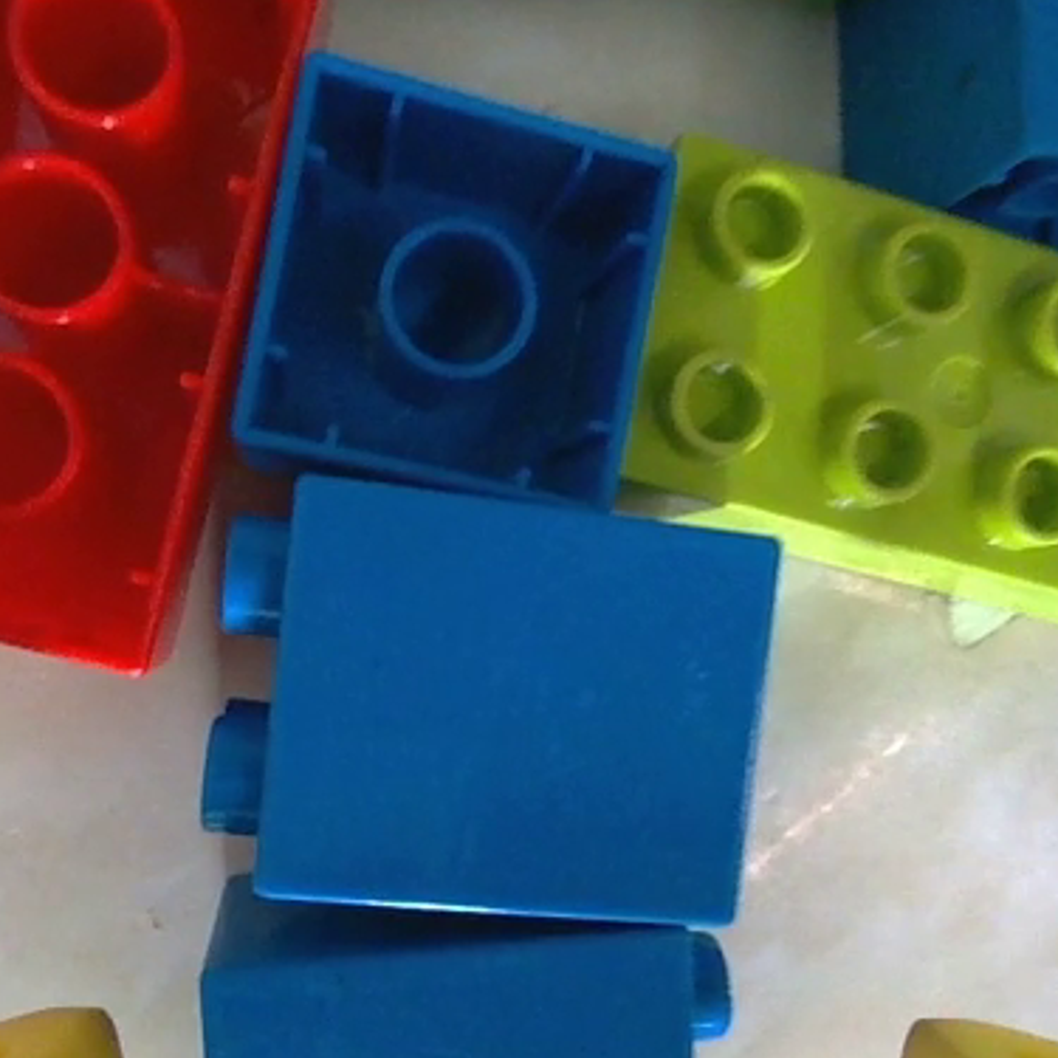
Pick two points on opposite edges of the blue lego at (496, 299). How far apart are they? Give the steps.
Actual size ≈ 3.1 cm
Endpoints: (266, 255), (643, 328)
Apparent size = √((643 − 266)² + (328 − 255)²) = 384 px
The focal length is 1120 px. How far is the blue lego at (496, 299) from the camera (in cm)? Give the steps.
Depth = focal length × actual size / apparent size = 1120 × 3.1 / 384 = 9.0 cm
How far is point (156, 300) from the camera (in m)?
0.09
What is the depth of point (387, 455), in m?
0.10
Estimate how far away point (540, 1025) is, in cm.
8.7
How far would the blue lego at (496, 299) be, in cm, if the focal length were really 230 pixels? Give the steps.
Depth = focal length × actual size / apparent size = 230 × 3.1 / 384 = 1.9 cm
